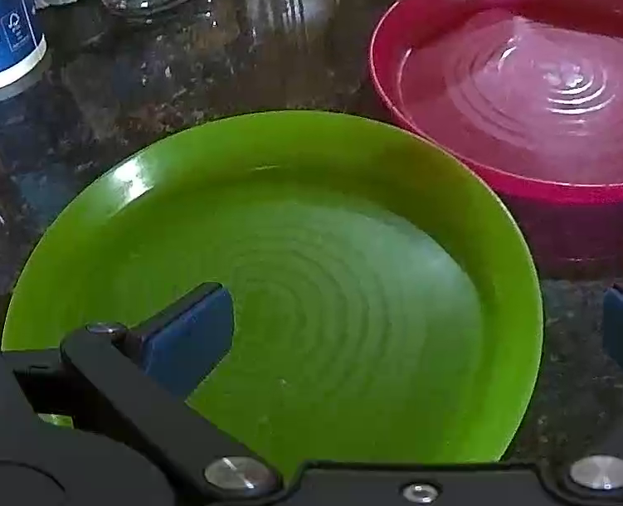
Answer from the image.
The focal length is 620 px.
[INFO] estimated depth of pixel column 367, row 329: 19.6 cm.
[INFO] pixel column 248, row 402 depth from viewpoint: 18.6 cm.
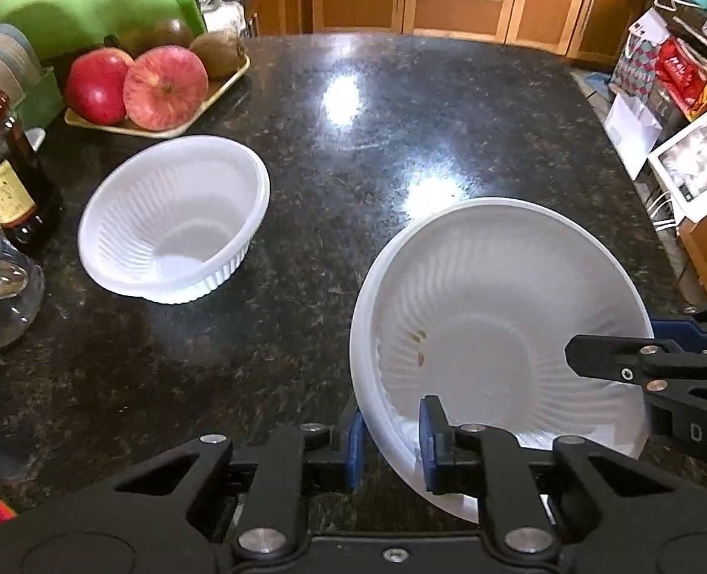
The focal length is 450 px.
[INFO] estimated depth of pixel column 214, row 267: 22.3 cm.
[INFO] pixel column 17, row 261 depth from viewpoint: 25.4 cm.
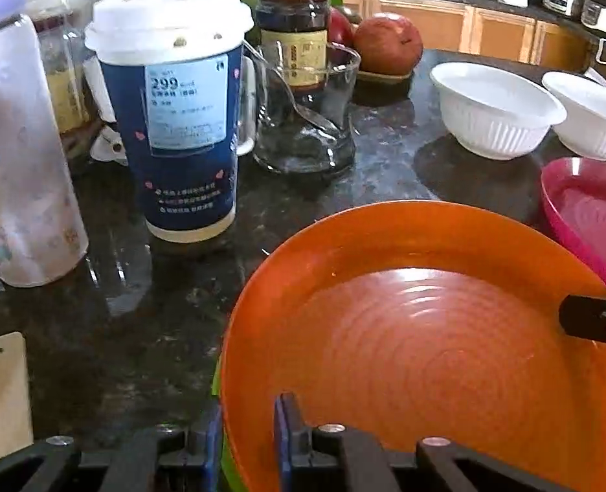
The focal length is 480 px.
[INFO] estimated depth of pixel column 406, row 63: 47.8 cm.
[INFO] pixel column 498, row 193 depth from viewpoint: 34.1 cm.
